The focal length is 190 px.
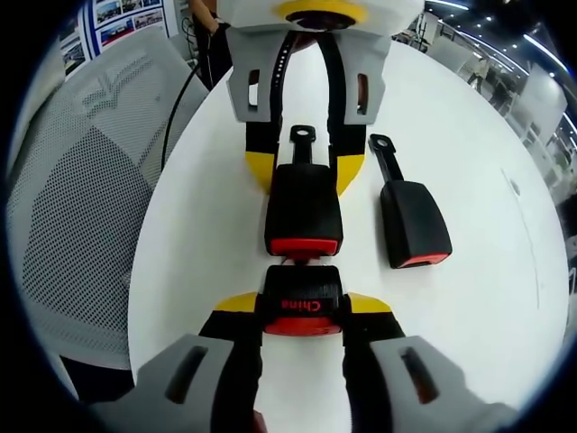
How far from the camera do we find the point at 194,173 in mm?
182

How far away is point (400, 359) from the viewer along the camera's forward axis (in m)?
0.045

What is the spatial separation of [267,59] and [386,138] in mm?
170

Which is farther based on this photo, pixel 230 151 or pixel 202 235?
pixel 230 151

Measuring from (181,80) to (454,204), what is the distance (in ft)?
1.455

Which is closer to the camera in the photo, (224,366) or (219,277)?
(224,366)

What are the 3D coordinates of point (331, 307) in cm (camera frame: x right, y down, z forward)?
(2.1, 5.3, 10.2)

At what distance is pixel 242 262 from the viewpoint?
5.43 inches

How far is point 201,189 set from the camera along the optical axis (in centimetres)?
17.1

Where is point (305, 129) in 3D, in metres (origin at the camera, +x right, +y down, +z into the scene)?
(0.012, -0.095, 0.196)

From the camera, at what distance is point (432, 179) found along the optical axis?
18.2cm

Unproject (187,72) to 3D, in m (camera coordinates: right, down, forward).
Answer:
(-0.193, -0.257, 0.230)

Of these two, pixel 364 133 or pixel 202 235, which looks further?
pixel 202 235

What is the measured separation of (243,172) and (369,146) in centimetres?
14.3

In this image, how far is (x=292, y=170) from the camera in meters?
0.140

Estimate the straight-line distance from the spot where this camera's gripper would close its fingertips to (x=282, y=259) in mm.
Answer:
35

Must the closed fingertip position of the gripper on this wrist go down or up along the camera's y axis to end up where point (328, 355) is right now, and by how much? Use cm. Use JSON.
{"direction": "down", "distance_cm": 3.4}

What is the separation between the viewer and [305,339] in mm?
112

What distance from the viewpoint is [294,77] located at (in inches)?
12.17

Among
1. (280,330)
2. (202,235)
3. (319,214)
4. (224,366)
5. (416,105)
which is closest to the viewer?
(224,366)

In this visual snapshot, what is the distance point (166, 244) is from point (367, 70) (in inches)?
7.94

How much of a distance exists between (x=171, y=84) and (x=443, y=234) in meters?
0.402

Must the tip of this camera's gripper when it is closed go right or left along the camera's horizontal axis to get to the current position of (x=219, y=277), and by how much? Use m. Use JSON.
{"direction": "left", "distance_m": 0.061}

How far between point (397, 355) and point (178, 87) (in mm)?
394

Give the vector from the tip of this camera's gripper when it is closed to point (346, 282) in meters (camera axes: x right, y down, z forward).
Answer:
(0.034, -0.013, 0.006)

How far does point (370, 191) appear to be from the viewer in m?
0.170

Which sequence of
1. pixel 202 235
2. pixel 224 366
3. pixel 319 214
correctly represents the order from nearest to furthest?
pixel 224 366 < pixel 319 214 < pixel 202 235
